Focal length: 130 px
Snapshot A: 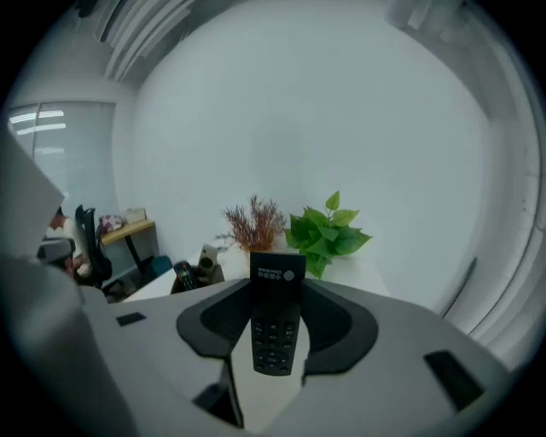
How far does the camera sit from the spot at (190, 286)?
about 24.9 cm
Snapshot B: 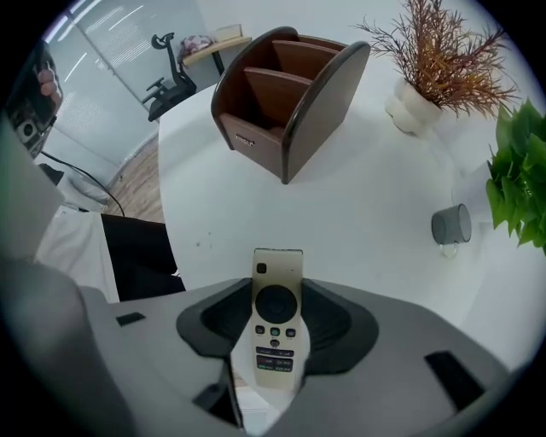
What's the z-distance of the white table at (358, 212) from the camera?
about 13.7 cm
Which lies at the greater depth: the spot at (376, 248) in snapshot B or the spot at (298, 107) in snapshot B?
the spot at (376, 248) in snapshot B
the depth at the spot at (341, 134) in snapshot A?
about 38.8 cm
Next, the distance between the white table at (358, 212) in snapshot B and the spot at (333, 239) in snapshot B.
about 4.5 cm
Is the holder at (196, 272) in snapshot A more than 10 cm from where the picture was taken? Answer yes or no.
yes
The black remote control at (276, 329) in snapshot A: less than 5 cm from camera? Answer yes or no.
no
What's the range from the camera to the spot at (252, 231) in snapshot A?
about 42.1 cm
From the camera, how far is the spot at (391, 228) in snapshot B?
about 12.9 cm
